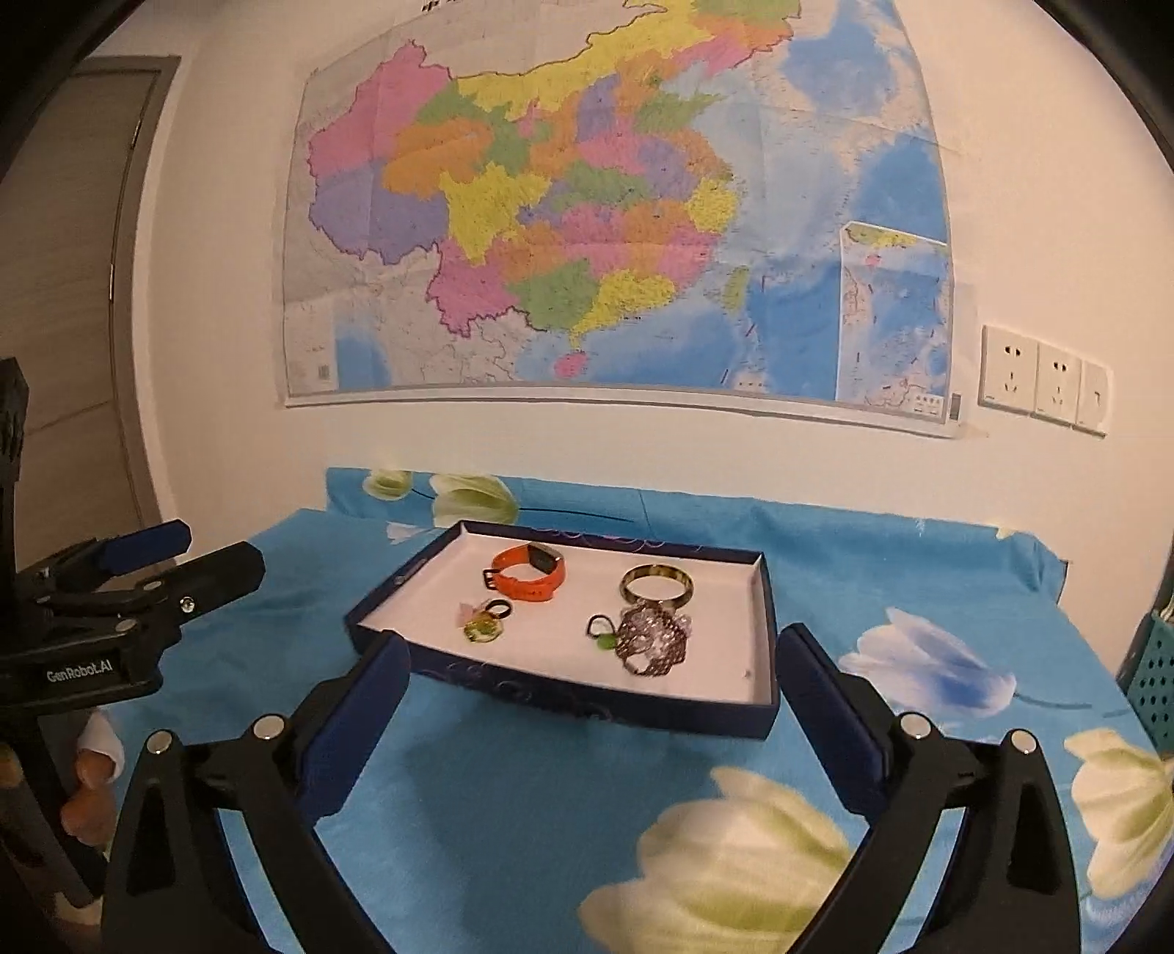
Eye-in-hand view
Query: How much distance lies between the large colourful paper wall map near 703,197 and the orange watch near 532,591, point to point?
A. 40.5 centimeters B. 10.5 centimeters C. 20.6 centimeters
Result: A
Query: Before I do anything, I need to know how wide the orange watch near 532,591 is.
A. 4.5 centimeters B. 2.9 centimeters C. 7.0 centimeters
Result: C
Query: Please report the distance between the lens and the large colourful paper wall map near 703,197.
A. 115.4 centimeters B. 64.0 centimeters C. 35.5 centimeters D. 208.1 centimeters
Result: C
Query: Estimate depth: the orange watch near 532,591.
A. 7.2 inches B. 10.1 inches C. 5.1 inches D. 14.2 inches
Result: D
